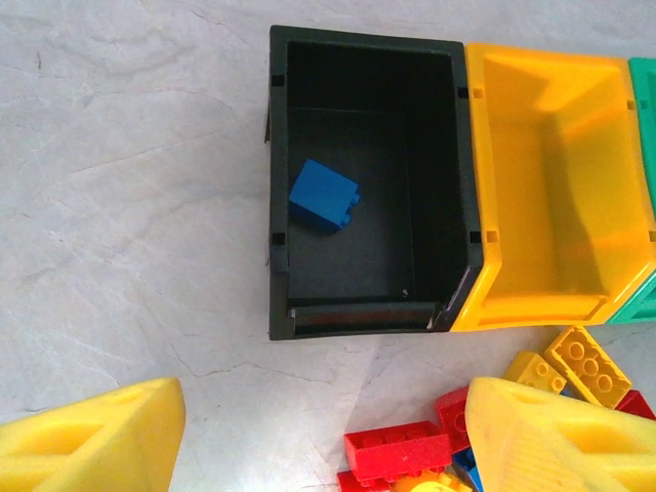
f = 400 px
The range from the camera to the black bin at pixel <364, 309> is 25cm.
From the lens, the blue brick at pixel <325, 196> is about 26cm away.
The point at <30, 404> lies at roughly 25cm from the camera.
